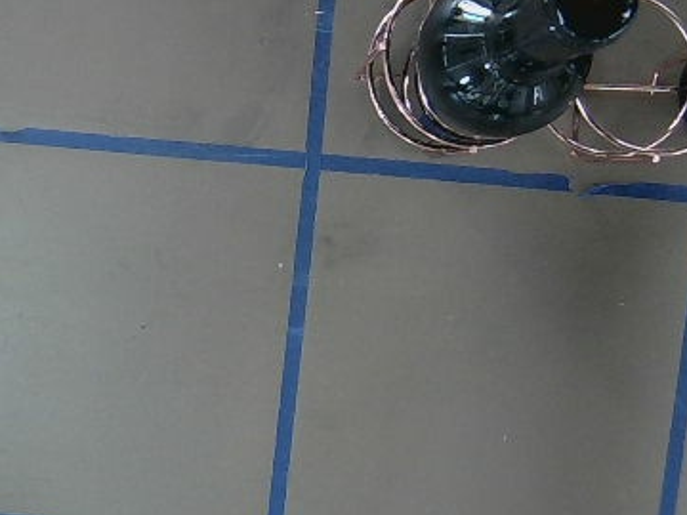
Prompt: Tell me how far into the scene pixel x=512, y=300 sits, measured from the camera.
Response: 54.5 cm

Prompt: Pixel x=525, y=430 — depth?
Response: 55.4 cm

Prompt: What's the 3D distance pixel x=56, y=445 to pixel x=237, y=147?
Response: 21.4 cm

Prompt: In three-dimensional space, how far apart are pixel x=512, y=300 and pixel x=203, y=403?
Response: 19.7 cm

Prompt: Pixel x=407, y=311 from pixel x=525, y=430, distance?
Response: 10.3 cm

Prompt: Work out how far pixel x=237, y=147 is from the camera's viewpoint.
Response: 52.2 cm

